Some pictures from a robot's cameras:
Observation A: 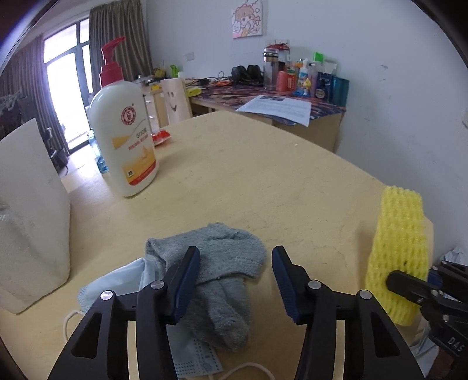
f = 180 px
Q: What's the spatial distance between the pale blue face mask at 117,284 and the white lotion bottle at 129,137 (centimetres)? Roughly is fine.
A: 16
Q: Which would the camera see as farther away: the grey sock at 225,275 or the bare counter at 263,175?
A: bare counter
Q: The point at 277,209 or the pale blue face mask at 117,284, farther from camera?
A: point at 277,209
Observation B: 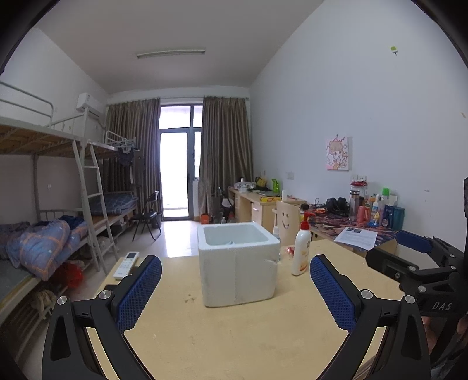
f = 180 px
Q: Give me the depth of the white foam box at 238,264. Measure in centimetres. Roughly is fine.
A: 37
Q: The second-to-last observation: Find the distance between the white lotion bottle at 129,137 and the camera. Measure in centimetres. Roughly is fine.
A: 17
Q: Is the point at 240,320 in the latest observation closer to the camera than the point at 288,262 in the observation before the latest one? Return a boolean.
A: False
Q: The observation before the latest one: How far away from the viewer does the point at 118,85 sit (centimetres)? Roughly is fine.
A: 13
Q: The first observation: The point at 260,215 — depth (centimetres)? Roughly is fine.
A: 19
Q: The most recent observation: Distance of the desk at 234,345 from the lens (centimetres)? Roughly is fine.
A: 26
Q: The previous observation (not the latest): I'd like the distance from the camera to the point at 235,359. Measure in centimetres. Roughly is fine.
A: 9
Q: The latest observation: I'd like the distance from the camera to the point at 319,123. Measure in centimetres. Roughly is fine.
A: 161
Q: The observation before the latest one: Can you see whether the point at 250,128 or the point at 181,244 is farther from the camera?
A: point at 250,128
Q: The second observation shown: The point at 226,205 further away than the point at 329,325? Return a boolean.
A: True
